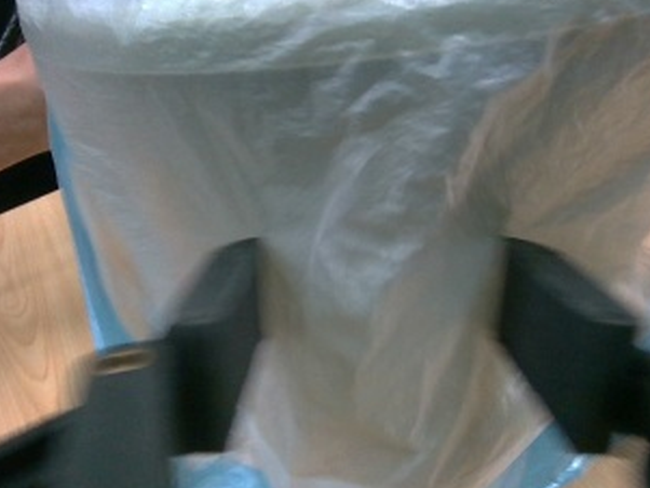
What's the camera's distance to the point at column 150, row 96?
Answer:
8.5 centimetres
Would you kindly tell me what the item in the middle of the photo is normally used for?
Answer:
It is normally used for holding or carrying things.
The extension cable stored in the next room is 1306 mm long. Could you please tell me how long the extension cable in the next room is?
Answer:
It is 1306 mm long.
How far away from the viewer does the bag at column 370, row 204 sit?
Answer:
8.4 centimetres
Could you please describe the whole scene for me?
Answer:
A crinkled, translucent plastic bag with some blue along its edges fills most of the view, above a light wooden surface. Two dark, blurry gripper jaws reach in from the lower left and right. Part of what looks like someone's skin, with a black band beside it, can be seen at the left edge.
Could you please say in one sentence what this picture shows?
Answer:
The picture shows a close view of a thin, see-through plastic bag between two dark gripper jaws, with a wood-grain surface behind it.
